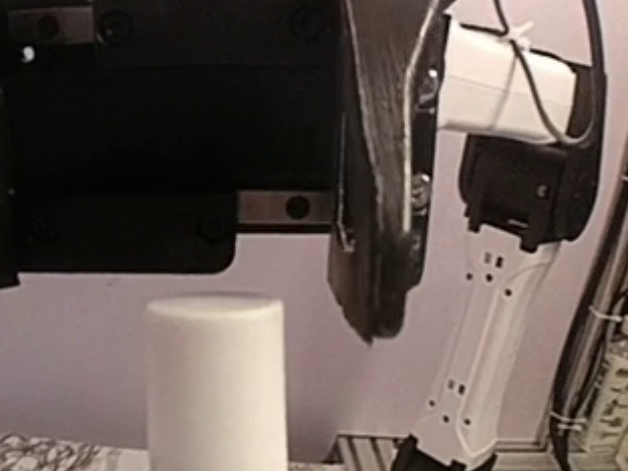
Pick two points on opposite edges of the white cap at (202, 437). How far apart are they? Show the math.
True size ≈ 1.5 cm
Opposite edges: (150, 439), (286, 435)
Size in pixels = √((286 − 150)² + (439 − 435)²) = 136 px
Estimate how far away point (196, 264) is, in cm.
15.6
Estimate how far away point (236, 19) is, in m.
0.133
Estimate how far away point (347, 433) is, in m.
0.808
